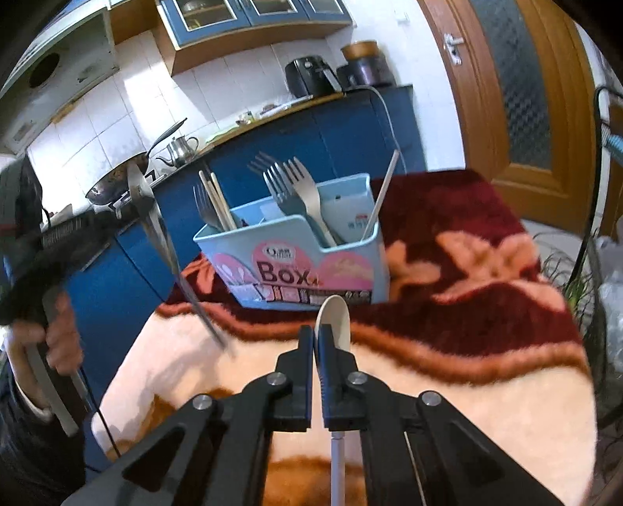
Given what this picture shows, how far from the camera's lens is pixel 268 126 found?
2.549ft

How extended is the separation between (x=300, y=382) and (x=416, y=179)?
43.2 centimetres

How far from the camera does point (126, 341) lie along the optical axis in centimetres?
65.2

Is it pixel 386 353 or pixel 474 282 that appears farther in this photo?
pixel 474 282

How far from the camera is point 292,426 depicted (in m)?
0.062

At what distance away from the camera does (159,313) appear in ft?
1.173

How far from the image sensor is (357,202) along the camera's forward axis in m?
0.224

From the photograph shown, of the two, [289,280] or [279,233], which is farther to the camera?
[289,280]

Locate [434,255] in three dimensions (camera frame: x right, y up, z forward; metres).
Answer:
(0.136, -0.002, 0.243)

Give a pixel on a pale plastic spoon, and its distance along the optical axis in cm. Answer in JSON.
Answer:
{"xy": [336, 316], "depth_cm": 14.8}

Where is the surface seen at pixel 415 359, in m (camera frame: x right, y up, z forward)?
(0.080, -0.080, 0.158)

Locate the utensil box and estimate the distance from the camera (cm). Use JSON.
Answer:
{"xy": [308, 253], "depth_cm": 20.3}

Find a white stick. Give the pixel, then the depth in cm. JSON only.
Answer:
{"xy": [382, 192], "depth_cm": 19.0}

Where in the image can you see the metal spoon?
[159, 237]

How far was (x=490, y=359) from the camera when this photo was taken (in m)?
0.128

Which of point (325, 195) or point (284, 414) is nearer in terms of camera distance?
point (284, 414)

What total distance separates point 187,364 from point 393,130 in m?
1.334

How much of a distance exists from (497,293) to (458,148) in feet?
4.559

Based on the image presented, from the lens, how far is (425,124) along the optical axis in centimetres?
122.1

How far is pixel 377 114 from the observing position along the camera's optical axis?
1048mm

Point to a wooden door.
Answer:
(520, 88)

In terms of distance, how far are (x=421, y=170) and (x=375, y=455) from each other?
1619 mm
